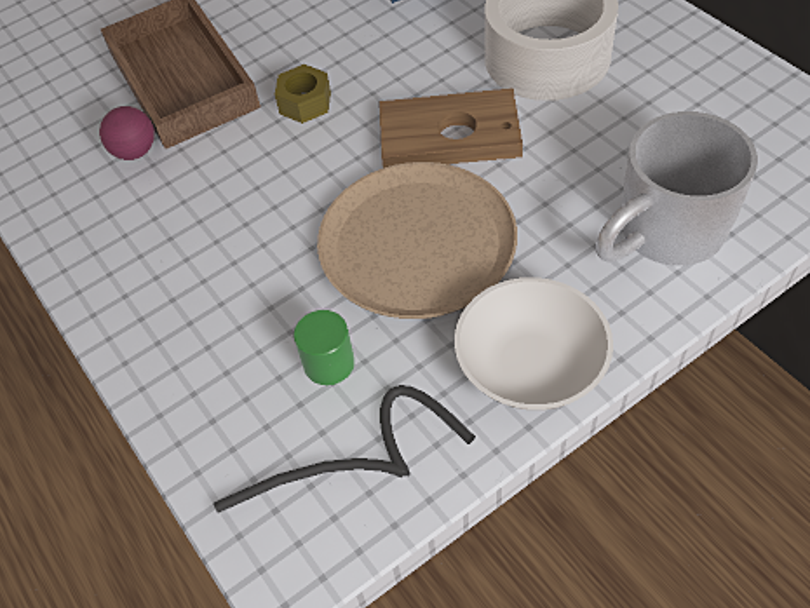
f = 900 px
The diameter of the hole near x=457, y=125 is 2.8 centimeters.
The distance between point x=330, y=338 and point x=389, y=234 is 11.4 centimeters.
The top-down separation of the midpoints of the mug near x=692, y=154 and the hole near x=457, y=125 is 16.7 centimeters.
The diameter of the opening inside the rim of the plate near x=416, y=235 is 12.9 centimeters.
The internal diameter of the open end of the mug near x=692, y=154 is 6.7 centimeters.
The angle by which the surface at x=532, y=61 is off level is 90 degrees.
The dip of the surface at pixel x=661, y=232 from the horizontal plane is 87 degrees.
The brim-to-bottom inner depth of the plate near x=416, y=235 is 0.9 centimeters.
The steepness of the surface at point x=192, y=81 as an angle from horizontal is 0 degrees.
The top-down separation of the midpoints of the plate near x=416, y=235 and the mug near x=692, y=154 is 17.0 centimeters.
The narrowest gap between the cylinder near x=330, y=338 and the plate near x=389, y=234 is 2.4 centimeters.
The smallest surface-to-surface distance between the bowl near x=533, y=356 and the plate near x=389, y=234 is 1.1 centimeters.
